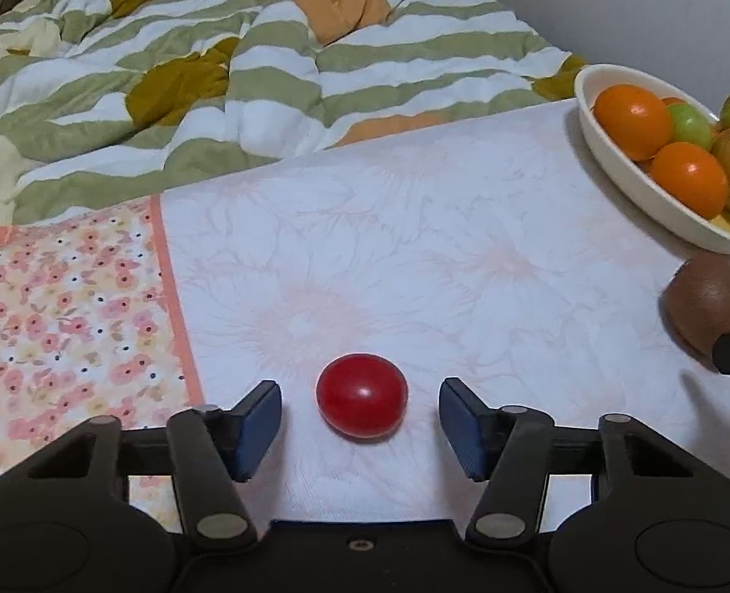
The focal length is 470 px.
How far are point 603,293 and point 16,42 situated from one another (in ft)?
3.25

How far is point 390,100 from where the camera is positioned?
613 millimetres

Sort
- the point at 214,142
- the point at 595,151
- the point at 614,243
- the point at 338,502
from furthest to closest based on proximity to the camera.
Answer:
the point at 214,142, the point at 595,151, the point at 614,243, the point at 338,502

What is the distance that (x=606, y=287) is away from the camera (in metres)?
0.23

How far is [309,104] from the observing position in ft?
1.82

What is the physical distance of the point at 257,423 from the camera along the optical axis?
12.4cm

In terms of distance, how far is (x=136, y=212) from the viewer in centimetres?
22.5

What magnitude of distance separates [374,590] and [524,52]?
2.914 ft

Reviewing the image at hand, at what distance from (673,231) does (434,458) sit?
0.697ft

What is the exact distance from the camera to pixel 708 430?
191 millimetres

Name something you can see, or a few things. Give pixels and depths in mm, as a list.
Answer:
- small red tomato [361, 395]: 163 mm
- kiwi [708, 302]: 197 mm
- pale flowered cloth [426, 254]: 231 mm

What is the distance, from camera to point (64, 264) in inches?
7.92

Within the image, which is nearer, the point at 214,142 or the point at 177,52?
the point at 214,142

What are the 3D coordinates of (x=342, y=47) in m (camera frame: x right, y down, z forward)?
(-0.037, -0.407, 0.700)

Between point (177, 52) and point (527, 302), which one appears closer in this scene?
point (527, 302)

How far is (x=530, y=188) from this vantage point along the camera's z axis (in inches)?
10.57

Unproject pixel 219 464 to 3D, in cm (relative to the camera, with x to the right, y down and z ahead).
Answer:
(-2.7, 3.2, 8.2)

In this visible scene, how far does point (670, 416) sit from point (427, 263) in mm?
148
